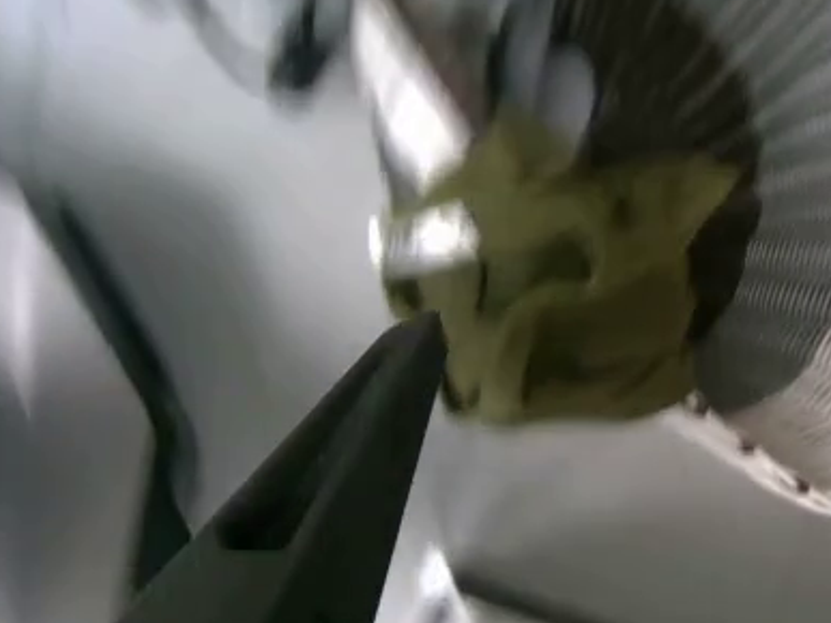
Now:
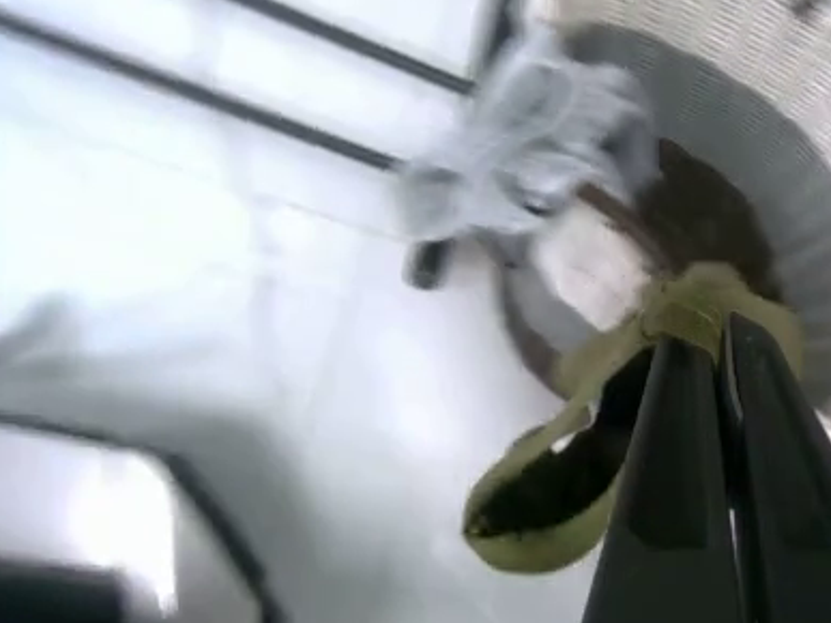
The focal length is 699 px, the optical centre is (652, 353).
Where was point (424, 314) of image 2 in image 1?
[275, 137]
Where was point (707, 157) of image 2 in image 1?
[700, 4]
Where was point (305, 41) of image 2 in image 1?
out of view
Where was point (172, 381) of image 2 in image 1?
out of view
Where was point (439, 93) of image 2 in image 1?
out of view
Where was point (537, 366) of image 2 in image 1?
hidden
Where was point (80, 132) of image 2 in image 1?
out of view
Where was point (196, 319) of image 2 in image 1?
out of view
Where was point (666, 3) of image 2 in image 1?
out of view
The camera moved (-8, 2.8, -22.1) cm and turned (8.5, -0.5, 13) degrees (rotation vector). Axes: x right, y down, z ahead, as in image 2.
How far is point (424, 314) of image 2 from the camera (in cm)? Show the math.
Same point in image 1: (275, 137)
Lens distortion: small
Without the rotation = (275, 137) rotated by (-8.5, 0.5, -13) degrees = (266, 332)
Parallax in x = 266 - 424 = -158 px
Pixels from centre = 266 - 652 = -386 px
Depth = (focal length * move right - pixels from centre * move ahead) / parallax = (699 * (-8) - (-386) * (-22.1)) / (-158) = (-5592 - 8530.6) / (-158) = -14122.6 / (-158) = 89.4 cm
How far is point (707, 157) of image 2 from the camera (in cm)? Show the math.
Same point in image 1: (700, 4)
Lens distortion: small
Without the rotation = (700, 4) rotated by (-8.5, 0.5, -13) degrees = (639, 122)
Parallax in x = 639 - 707 = -68 px
Pixels from centre = 639 - 652 = -13 px
Depth = (focal length * move right - pixels from centre * move ahead) / parallax = (699 * (-8) - (-13) * (-22.1)) / (-68) = (-5592 - 287.3) / (-68) = -5879.3 / (-68) = 86.5 cm
